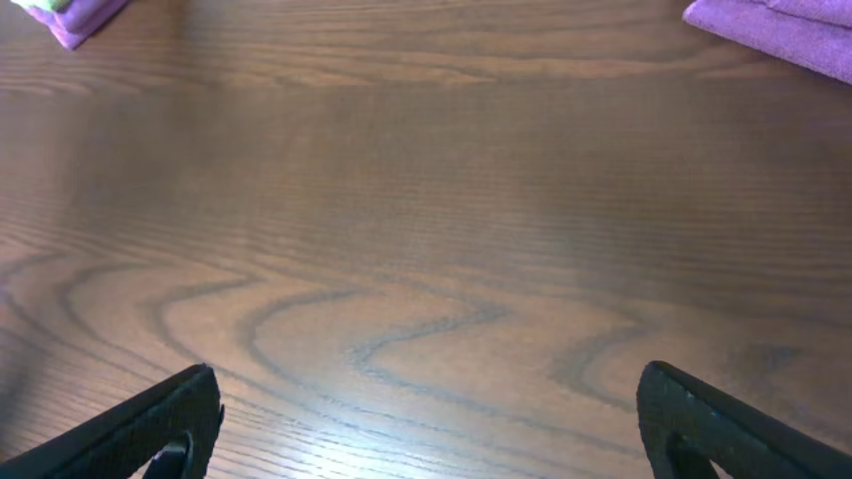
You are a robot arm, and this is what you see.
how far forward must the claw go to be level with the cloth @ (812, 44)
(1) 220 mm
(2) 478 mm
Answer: 1
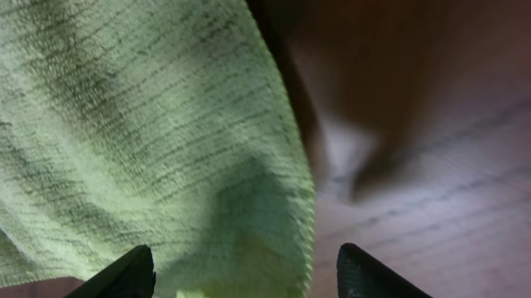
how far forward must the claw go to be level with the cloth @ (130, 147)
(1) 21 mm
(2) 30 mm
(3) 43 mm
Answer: 3
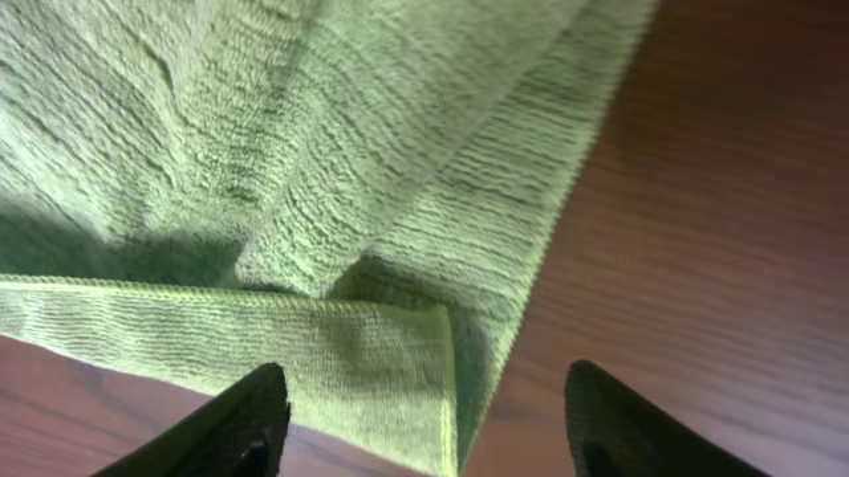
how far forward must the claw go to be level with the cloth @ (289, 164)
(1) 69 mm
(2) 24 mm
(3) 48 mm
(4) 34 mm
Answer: 1
